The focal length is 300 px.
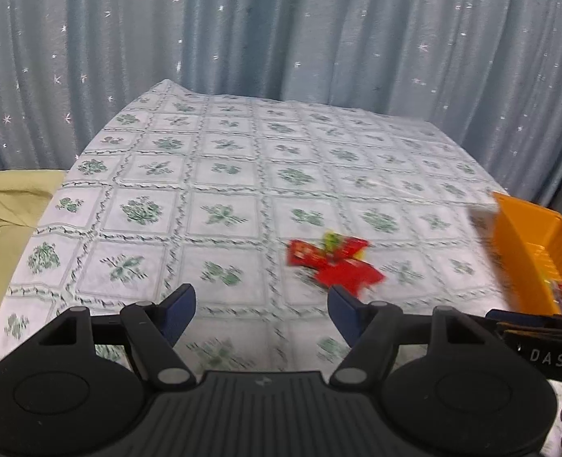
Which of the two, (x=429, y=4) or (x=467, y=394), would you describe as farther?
(x=429, y=4)

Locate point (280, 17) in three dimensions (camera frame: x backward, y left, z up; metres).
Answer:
(-0.614, -0.006, 0.515)

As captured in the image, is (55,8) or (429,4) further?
(429,4)

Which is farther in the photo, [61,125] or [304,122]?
[61,125]

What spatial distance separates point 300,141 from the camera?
0.530 m

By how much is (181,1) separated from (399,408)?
2.544 feet

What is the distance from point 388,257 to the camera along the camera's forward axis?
342 millimetres

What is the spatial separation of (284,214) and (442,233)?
23.0 centimetres

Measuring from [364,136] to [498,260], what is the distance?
36.6cm

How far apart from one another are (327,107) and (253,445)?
76.4 cm

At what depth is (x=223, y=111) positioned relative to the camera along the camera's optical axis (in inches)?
23.17

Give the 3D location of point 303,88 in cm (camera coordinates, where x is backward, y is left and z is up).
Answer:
(-70.3, -5.9, 34.9)

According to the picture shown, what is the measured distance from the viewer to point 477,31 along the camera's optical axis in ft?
2.161

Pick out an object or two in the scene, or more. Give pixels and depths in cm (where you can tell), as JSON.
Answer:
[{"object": "orange tray", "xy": [530, 243]}, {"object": "green-flowered tablecloth", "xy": [230, 169], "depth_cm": 41.7}]

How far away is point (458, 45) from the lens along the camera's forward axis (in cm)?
69.5

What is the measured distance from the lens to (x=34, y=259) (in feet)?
0.816

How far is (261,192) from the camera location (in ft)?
1.289

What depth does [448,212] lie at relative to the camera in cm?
43.1
